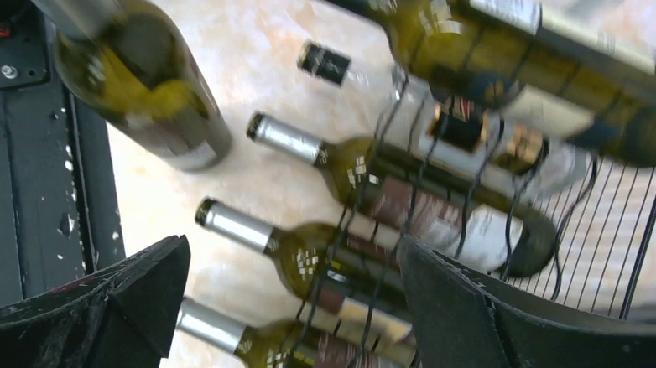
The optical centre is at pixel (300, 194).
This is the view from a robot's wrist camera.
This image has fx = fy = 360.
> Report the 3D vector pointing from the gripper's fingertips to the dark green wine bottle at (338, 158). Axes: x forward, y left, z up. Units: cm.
[17.9, -3.8, 5.3]
